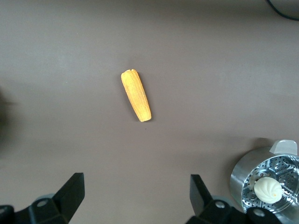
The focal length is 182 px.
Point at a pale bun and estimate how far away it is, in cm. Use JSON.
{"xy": [268, 187], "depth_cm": 54.6}
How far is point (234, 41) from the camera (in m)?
0.538
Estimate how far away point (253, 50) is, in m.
0.541
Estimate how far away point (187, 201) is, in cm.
59.8
